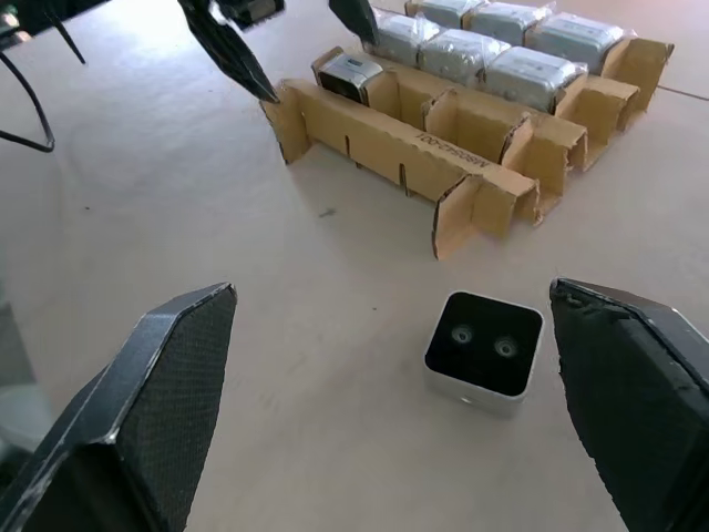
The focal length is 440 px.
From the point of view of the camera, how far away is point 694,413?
0.06 metres

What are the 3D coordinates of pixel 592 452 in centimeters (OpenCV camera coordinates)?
(4.5, 3.5, 8.1)

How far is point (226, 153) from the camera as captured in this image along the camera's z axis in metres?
0.33

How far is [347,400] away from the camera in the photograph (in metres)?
0.19

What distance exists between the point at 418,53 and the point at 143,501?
0.29 metres

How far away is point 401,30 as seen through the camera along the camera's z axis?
28.9 centimetres

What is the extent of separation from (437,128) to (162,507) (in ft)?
0.76

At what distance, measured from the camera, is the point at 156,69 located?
17.39 inches

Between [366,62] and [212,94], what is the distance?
0.17 m

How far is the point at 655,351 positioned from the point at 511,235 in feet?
0.55

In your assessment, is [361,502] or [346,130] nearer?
[361,502]

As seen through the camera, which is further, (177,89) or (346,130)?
(177,89)

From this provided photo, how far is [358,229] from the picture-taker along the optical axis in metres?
0.26

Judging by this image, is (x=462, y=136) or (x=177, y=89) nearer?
(x=462, y=136)

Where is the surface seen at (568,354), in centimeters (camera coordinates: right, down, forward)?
(4.7, 1.9, 9.2)

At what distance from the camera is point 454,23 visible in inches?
11.82

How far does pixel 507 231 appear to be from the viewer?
0.23m

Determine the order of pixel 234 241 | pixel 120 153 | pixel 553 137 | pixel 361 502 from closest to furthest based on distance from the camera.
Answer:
1. pixel 361 502
2. pixel 553 137
3. pixel 234 241
4. pixel 120 153

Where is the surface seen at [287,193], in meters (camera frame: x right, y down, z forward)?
(-0.040, -0.047, 0.287)

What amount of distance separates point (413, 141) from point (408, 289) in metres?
0.08

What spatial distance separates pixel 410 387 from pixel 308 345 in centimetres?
5.3

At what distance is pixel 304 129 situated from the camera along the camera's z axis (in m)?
0.30

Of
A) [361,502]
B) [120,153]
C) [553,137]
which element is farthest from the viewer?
[120,153]
